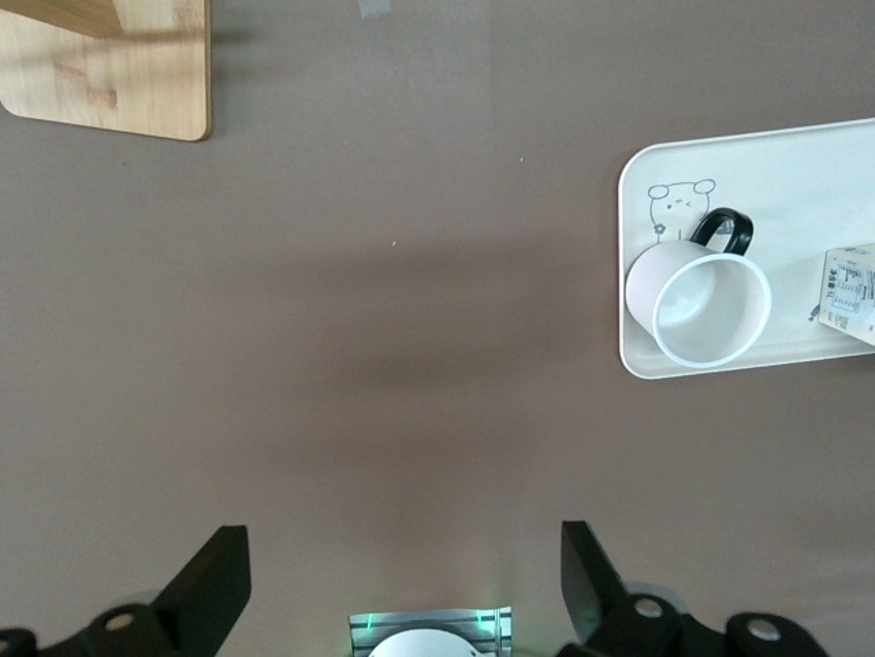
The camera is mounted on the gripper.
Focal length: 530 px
Q: What is the 3D position of the cup relative to the camera, given as x, y, z in m with axes x right, y down, z forward?
A: 0.248, -0.032, 0.500
Q: How many m is the black loop handle from the camera along each axis? The axes are x right, y down, z forward; give signed x, y, z.
A: 0.233, -0.083, 0.406
